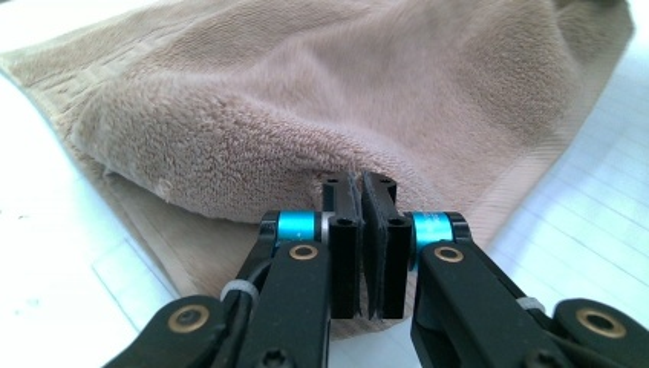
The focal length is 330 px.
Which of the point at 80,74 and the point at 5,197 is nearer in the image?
the point at 5,197

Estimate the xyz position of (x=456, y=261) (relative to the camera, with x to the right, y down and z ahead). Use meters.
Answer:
(0.028, 0.016, 0.070)

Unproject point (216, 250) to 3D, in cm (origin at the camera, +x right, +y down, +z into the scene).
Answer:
(-5.7, 3.5, 17.6)

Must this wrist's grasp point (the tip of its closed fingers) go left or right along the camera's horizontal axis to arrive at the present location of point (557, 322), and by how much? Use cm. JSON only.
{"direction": "right", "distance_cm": 3.0}

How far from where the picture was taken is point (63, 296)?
0.160m

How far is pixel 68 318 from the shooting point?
155mm

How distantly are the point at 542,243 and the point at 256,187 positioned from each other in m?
0.168

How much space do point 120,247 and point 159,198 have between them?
33mm

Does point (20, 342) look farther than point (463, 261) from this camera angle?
Yes

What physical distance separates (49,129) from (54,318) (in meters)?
0.132

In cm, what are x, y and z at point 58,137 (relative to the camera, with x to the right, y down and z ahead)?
(-17.5, -3.1, 21.7)

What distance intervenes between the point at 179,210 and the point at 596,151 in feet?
0.943

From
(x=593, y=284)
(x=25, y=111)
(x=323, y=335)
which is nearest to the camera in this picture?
(x=323, y=335)

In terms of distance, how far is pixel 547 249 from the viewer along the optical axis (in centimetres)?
19.1

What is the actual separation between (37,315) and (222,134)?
125mm

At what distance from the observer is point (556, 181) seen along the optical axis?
22.1 cm

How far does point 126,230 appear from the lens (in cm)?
18.2

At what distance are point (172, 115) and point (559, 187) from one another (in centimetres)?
23.5

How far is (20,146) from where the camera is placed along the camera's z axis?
21.1 cm

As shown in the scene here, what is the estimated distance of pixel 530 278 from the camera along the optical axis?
18.0cm

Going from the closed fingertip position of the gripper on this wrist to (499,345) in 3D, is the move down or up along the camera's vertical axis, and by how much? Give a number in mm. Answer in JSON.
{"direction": "down", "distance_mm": 17}

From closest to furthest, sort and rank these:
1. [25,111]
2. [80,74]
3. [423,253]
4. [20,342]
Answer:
1. [423,253]
2. [20,342]
3. [25,111]
4. [80,74]

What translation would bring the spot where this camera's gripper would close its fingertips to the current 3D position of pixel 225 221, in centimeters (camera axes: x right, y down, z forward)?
(-6.5, 1.3, 7.1)

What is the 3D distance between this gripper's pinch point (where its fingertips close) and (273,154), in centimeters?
4.2

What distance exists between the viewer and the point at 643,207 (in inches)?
8.39

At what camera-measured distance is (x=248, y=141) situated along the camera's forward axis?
137 mm

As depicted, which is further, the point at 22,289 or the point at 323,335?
the point at 22,289
